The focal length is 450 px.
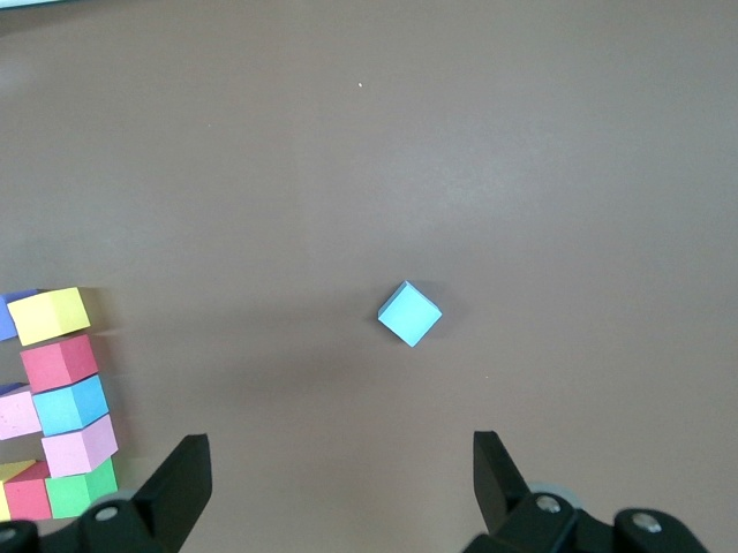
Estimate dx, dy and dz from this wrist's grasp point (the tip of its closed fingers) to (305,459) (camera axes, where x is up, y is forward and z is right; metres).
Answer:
(-0.215, 0.511, -0.091)

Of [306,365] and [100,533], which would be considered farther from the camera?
[306,365]

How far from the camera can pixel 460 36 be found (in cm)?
59.8

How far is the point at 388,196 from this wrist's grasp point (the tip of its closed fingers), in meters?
0.496

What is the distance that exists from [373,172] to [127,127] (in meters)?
0.358

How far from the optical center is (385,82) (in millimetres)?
609

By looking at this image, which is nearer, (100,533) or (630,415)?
(100,533)

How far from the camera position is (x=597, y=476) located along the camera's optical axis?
0.656 m

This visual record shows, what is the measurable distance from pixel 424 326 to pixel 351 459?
249 mm

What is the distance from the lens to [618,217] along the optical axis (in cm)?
61.4

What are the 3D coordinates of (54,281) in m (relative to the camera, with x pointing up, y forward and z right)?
(-0.005, 0.663, -0.476)

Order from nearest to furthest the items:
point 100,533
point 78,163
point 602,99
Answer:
point 100,533, point 602,99, point 78,163

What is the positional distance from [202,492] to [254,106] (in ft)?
1.906

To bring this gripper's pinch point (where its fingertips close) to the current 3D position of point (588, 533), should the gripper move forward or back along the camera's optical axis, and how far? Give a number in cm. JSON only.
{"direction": "back", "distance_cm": 6.3}

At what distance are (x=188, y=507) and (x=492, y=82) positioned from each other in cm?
61.8

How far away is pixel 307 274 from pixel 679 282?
52.5cm

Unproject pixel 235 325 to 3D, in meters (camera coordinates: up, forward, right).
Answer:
(-0.070, 0.657, -0.200)

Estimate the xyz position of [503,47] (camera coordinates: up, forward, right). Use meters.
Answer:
(0.311, 0.597, 0.177)

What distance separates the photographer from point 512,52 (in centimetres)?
59.7

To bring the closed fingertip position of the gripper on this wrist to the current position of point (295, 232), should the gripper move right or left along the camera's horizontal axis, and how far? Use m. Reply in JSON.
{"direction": "left", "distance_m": 0.098}

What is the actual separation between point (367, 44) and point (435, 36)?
0.304 ft

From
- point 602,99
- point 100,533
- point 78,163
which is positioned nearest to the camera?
point 100,533

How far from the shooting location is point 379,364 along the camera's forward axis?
65.3 cm

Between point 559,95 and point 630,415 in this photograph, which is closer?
point 559,95

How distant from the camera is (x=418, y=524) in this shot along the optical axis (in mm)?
678

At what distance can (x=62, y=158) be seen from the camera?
0.642 m

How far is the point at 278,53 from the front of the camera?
612mm
